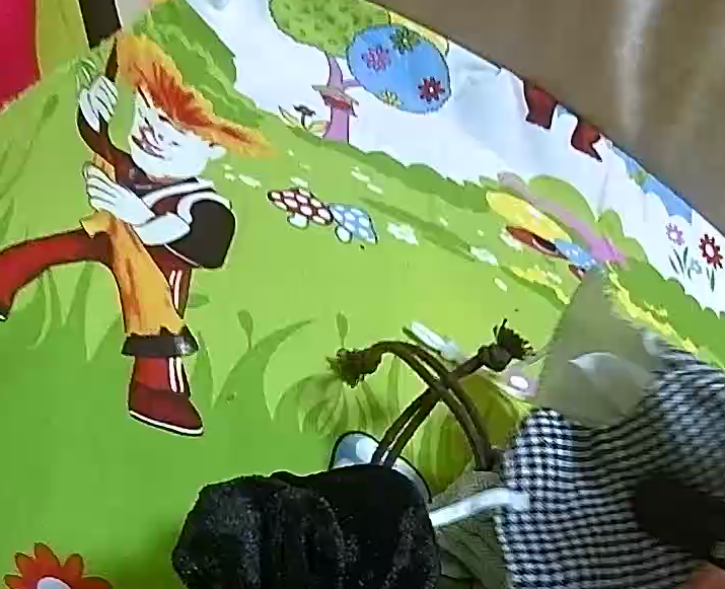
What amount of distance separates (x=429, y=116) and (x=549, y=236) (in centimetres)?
15.5

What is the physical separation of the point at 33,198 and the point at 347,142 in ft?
0.858

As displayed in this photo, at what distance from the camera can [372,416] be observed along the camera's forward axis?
252 mm

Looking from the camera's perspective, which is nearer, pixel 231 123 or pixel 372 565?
pixel 372 565

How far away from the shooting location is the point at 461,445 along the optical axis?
264mm

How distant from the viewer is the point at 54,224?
23.5 cm

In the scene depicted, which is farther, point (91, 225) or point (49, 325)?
point (91, 225)

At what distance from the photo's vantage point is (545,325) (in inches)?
15.04

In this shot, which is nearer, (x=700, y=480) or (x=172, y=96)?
(x=700, y=480)

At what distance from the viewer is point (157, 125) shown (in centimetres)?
33.8

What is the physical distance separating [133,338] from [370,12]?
432mm

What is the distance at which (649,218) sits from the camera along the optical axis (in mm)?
621

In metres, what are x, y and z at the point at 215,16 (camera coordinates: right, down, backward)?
(-0.106, -0.234, -0.471)

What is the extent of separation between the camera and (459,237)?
0.413 metres

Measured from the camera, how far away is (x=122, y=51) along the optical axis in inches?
12.04

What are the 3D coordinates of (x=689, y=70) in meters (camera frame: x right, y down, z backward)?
(0.319, -0.233, -0.523)

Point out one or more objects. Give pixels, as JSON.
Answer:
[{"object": "black velvety cloth", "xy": [305, 563]}, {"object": "brown knotted cord", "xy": [445, 381]}]

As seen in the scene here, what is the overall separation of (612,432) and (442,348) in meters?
0.128
